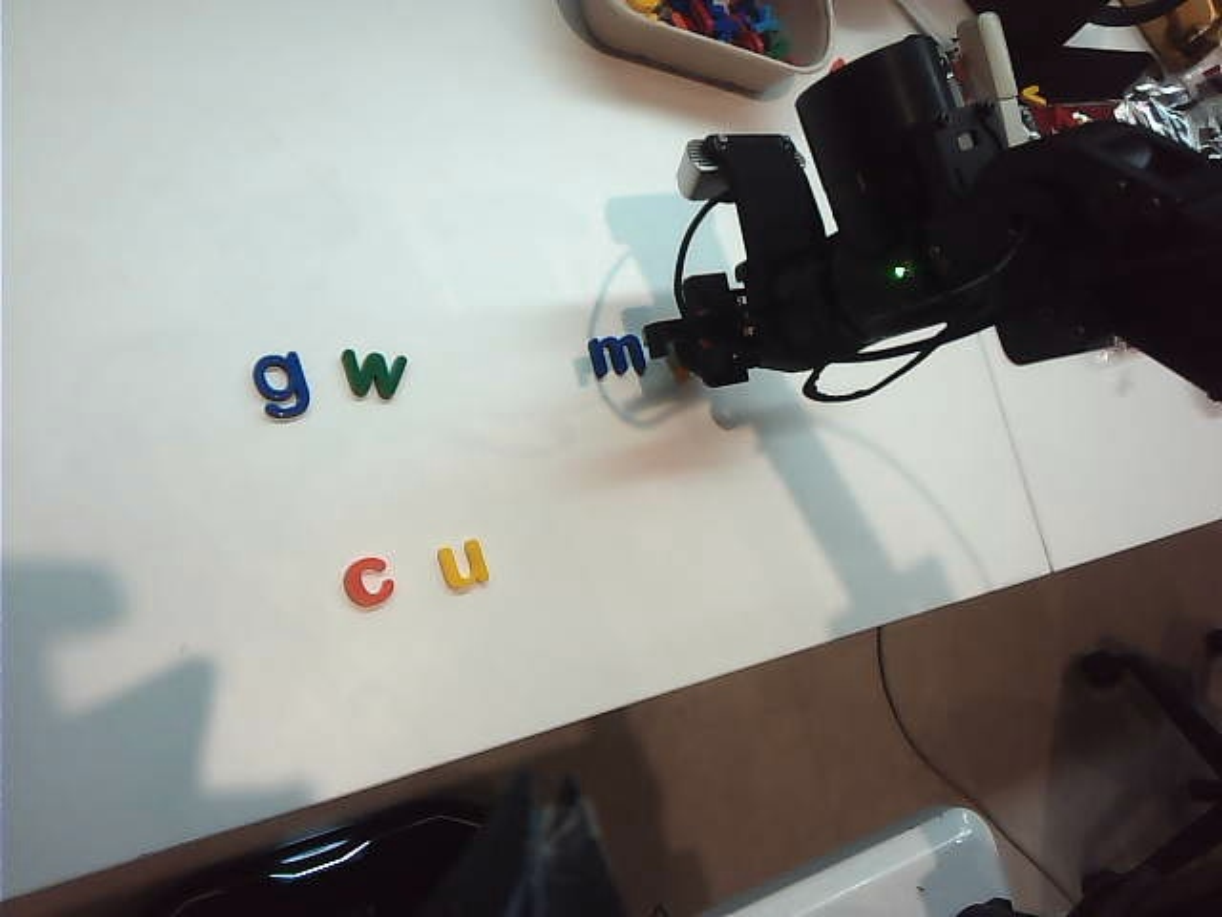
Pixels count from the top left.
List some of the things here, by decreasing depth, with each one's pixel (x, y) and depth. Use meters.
- beige plastic bin: [818, 52]; 0.611 m
- green letter w: [373, 369]; 0.452 m
- yellow letter u: [453, 577]; 0.449 m
- red letter c: [354, 585]; 0.427 m

